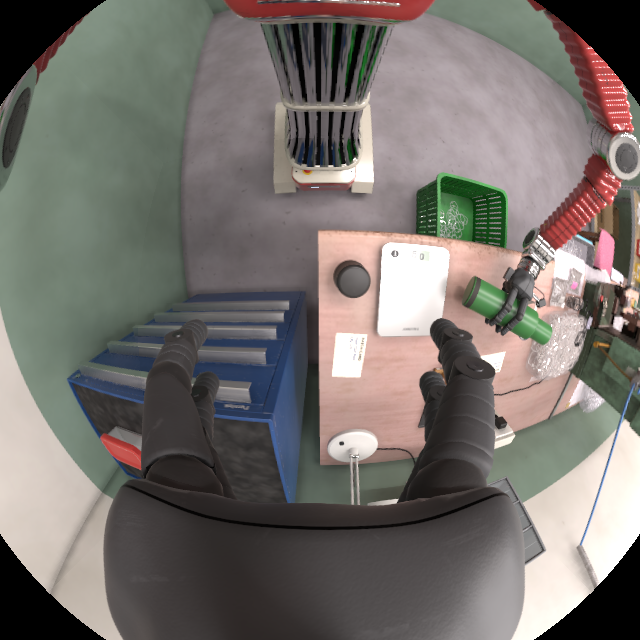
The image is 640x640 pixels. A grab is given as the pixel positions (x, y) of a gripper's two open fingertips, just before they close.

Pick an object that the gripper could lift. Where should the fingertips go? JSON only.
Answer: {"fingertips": [[333, 290], [368, 265]]}

